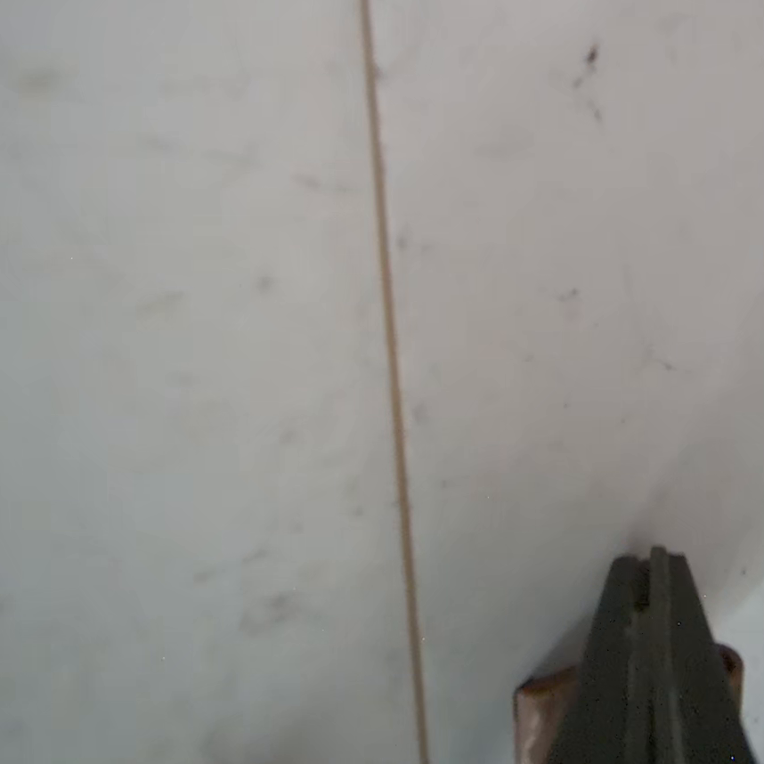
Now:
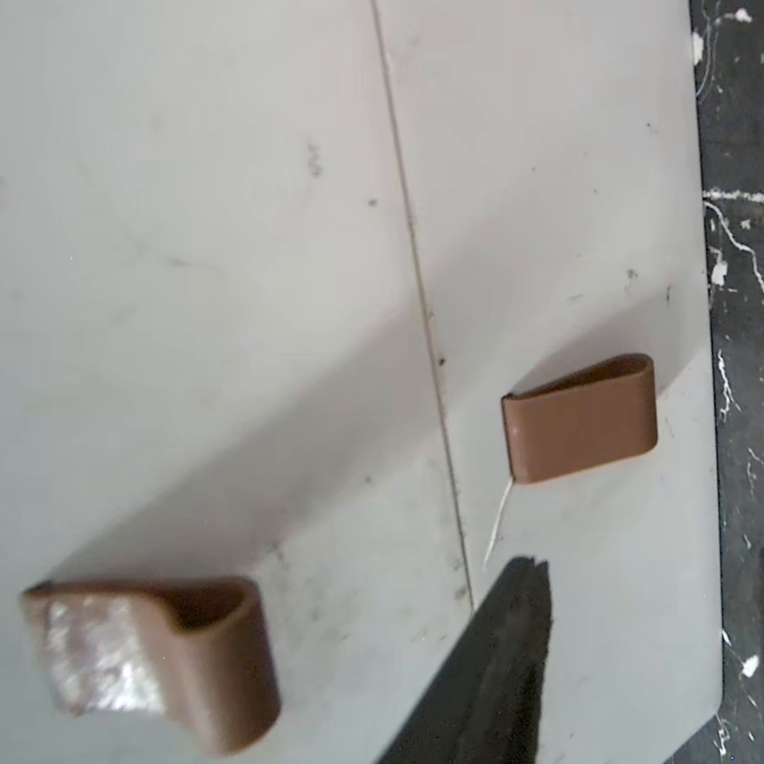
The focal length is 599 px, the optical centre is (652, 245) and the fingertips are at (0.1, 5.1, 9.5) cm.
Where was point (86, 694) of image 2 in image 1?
out of view
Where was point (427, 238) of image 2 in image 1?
out of view
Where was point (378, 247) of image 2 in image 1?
out of view
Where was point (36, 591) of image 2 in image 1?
[524, 688]
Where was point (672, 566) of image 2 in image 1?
out of view
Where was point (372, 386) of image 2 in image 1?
out of view
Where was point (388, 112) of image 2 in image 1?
out of view
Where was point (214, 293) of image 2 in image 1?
[684, 394]
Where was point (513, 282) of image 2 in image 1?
out of view
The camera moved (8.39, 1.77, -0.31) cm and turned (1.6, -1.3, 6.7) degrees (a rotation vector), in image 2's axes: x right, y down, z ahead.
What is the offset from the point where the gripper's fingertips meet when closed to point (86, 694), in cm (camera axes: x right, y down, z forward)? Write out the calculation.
In image 1: out of view, so can't triangulate
Estimated depth ~ 9.0 cm
Right of the camera ~ -8.5 cm
Down from the camera ~ 6.3 cm
Offset = (right, down, depth) - fingertips = (-8.5, 6.3, 9.0) - (0.1, 5.1, 9.5) = (-8.6, 1.2, -0.5) cm
Would the fingertips close on that exact spot? no
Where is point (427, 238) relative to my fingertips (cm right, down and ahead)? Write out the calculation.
In image 1: out of view, so can't triangulate
Estimated depth ~ 11.6 cm
Right of the camera = (x - centre x) * depth / focal length = (427 - 652) * 11.6 / 599 = -4.4 cm
Down from the camera = (y - centre y) * depth / focal length = (238 - 245) * 11.6 / 599 = -0.1 cm
Offset = (right, down, depth) - fingertips = (-4.4, -0.1, 11.6) - (0.1, 5.1, 9.5) = (-4.5, -5.2, 2.1) cm
Would the fingertips close on that exact spot? no
